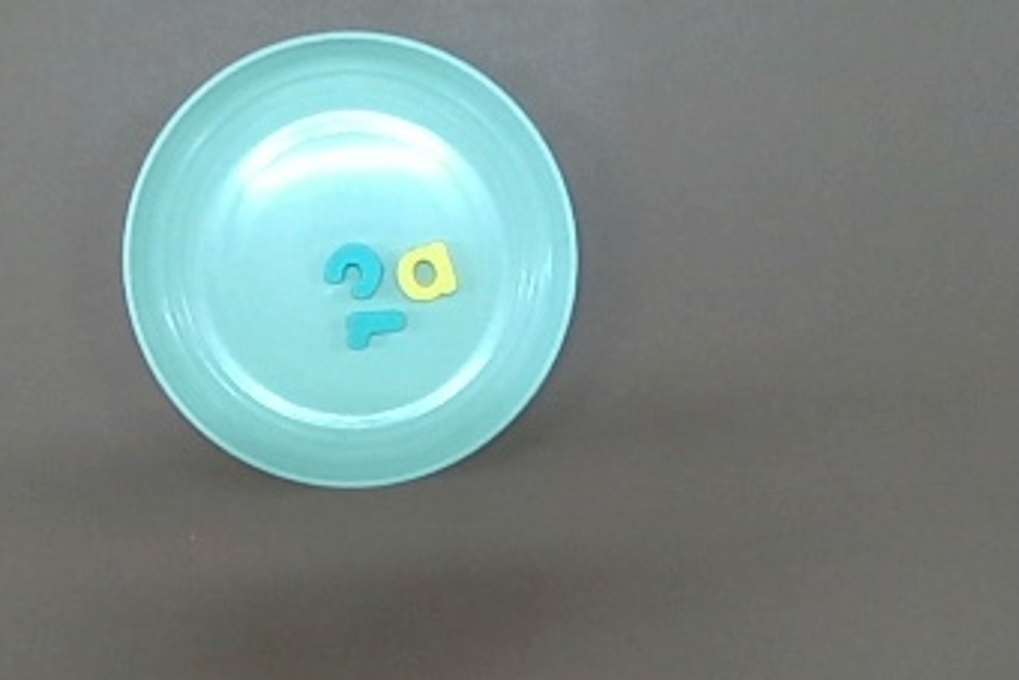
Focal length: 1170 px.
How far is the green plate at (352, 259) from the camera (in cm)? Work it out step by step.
Physical span: about 19.7 cm
Edge pixels: (350, 34), (350, 486)
Span in the image = 486 - 34 = 452 px
Distance = focal length * physical span / span in the image = 1170 * 19.7 / 452 = 51.0 cm
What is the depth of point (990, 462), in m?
0.540
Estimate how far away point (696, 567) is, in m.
0.553
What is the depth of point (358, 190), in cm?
52.0
